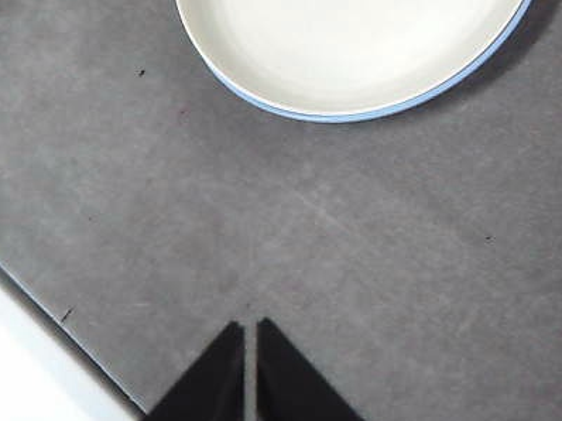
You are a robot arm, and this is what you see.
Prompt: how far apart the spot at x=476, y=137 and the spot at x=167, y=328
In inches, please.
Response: 7.7 in

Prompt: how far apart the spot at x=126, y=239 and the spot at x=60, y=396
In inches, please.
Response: 3.8 in

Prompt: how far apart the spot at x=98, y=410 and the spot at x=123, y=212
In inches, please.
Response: 4.5 in

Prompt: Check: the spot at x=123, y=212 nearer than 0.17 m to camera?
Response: nope

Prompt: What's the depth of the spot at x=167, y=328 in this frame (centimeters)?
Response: 35.5 cm

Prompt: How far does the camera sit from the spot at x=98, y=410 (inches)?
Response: 13.9 in

